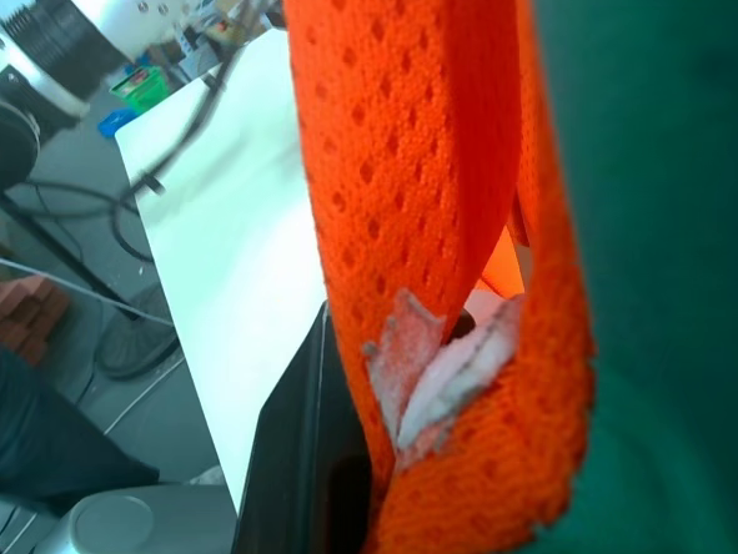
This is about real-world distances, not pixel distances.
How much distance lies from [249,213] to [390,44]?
1.040 ft

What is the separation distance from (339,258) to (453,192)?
0.016 meters

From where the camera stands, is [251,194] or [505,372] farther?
[251,194]

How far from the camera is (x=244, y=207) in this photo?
0.367m

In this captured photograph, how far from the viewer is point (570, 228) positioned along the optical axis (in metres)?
0.052

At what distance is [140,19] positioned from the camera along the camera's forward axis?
0.275m

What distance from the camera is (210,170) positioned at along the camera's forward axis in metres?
0.424

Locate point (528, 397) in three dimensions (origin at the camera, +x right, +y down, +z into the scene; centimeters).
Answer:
(1.7, 1.3, 5.4)

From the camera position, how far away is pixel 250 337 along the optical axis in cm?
28.2

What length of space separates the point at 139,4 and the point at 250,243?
0.154 meters

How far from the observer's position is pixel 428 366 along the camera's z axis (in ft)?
0.198

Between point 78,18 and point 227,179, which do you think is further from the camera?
point 227,179

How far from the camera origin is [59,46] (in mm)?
265

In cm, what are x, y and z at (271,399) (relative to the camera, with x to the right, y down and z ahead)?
(-1.4, 1.7, 6.8)

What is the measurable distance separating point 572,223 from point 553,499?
2.8cm

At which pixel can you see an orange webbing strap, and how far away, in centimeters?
[422, 207], 5.9 centimeters

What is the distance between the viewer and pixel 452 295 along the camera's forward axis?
0.204 feet

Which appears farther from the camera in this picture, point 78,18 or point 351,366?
point 78,18
